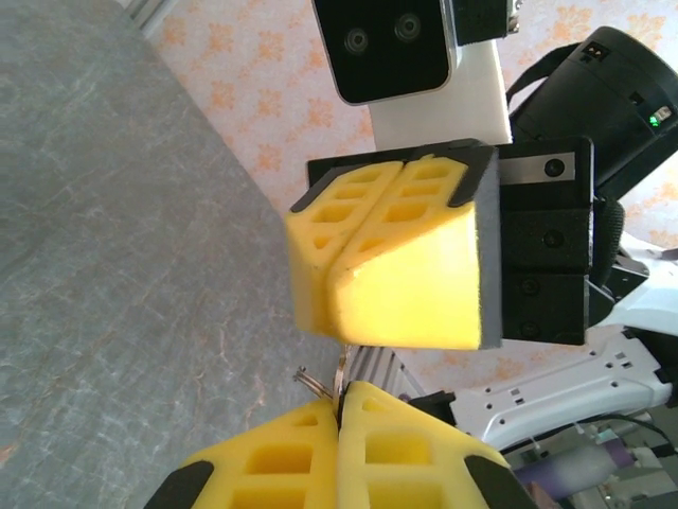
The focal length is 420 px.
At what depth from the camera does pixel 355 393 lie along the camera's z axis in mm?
88

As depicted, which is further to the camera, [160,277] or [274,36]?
[274,36]

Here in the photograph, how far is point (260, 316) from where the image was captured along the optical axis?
0.525m

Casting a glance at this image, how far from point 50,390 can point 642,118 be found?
0.379 m

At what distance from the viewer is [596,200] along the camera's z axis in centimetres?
21.8

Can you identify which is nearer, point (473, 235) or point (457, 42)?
point (473, 235)

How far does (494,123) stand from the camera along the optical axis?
0.149m

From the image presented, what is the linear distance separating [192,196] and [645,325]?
1.654 feet

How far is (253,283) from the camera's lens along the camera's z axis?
556 mm

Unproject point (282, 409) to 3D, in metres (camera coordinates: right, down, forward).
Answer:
(-0.057, 0.171, 0.462)

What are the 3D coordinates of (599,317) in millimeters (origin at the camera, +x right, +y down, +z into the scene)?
(150, 35, 234)

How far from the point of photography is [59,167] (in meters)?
0.404

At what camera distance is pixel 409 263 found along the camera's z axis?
85 millimetres

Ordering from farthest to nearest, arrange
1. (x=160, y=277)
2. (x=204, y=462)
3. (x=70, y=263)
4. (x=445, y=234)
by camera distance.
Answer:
(x=160, y=277) > (x=70, y=263) > (x=445, y=234) > (x=204, y=462)

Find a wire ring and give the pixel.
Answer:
(309, 380)

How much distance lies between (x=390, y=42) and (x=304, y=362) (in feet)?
1.527

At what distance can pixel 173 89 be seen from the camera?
0.685 m

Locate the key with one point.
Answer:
(341,369)

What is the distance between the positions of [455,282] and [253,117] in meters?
0.731
